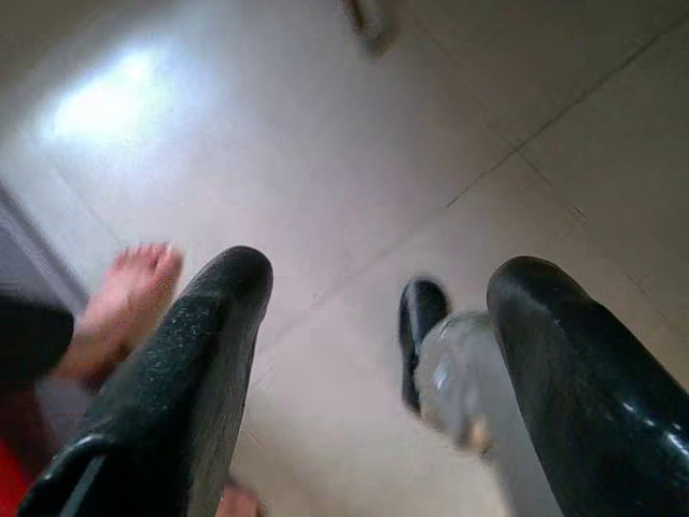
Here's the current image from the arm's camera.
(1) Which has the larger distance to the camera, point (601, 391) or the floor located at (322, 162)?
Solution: floor located at (322, 162)
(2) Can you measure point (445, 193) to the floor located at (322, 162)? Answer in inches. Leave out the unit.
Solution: 7.3
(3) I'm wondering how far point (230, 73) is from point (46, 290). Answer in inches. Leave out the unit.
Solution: 17.0
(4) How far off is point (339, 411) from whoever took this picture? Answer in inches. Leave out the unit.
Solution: 25.1
